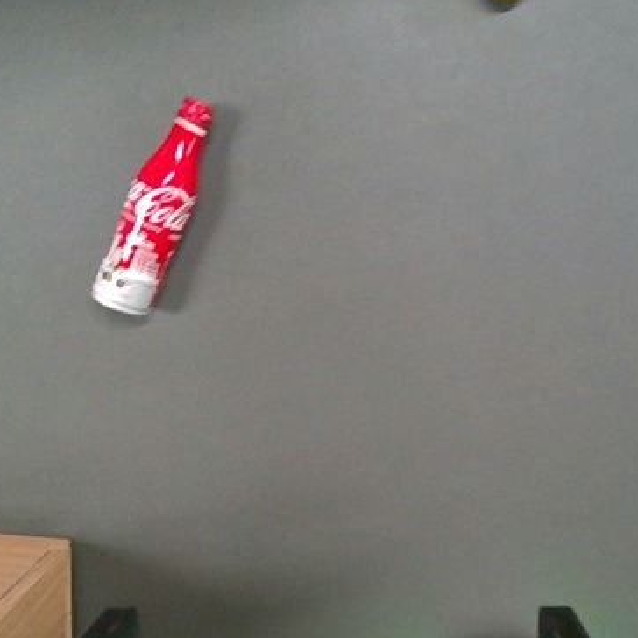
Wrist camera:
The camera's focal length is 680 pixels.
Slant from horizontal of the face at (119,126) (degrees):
0
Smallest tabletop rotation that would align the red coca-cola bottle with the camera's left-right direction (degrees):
65
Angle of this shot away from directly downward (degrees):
9
